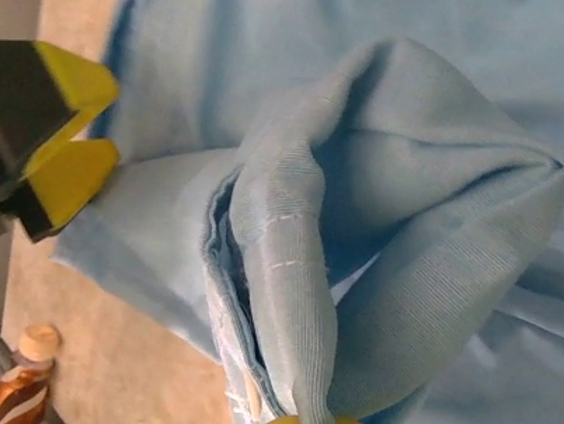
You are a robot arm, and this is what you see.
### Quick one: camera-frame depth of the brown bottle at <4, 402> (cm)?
50.7cm.

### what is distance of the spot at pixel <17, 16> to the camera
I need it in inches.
24.7in.

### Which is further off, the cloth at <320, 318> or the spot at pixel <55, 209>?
The spot at pixel <55, 209>.

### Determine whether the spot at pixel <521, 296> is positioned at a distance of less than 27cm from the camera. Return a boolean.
True

